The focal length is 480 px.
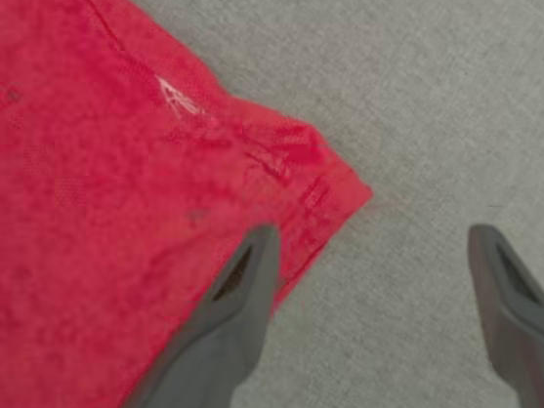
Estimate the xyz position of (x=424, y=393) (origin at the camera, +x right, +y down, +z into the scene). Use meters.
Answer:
(0.064, 0.081, 0.195)

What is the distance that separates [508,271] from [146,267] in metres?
0.13

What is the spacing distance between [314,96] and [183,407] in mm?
146

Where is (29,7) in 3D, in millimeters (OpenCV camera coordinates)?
(-83, -69, 184)

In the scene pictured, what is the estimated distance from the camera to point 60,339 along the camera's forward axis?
179 mm

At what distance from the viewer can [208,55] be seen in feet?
0.62

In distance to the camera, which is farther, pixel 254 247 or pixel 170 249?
pixel 170 249

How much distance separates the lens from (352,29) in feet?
0.65

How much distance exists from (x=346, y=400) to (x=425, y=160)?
4.16 inches

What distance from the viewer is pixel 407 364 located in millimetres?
194

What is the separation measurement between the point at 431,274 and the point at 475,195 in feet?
0.13

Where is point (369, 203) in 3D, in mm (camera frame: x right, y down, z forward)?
(40, -1, 194)

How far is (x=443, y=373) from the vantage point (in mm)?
196

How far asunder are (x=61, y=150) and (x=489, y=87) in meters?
0.17

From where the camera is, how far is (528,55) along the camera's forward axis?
20.8 cm

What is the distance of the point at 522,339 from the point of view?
0.236 feet

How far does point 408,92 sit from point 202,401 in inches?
6.40

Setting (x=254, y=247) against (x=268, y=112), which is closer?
(x=254, y=247)

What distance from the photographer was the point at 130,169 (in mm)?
184

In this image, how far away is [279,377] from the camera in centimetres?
18.9
